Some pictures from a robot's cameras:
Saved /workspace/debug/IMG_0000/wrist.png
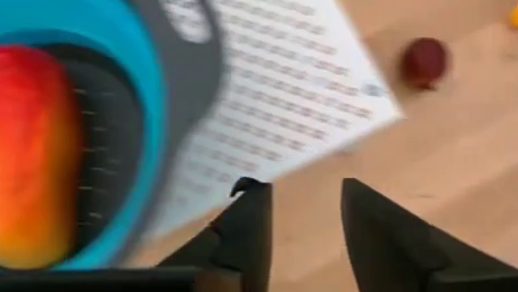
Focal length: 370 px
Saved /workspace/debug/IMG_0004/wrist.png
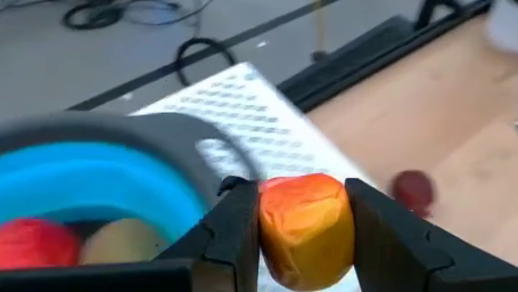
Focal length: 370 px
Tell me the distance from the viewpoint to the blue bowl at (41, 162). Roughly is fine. I'd say 219 millimeters.
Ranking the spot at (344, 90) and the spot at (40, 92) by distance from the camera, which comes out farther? The spot at (40, 92) is deeper.
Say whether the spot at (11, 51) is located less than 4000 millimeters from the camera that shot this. Yes
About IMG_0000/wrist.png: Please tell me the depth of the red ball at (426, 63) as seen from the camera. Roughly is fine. 342 millimeters, roughly.
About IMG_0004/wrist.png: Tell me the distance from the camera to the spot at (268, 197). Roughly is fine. It's roughly 96 millimeters from the lens.
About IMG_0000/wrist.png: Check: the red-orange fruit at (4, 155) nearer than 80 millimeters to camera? No
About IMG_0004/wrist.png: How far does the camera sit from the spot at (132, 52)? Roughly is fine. 1923 millimeters or so.
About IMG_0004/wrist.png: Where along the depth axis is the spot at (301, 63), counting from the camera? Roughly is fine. Depth: 1842 millimeters.
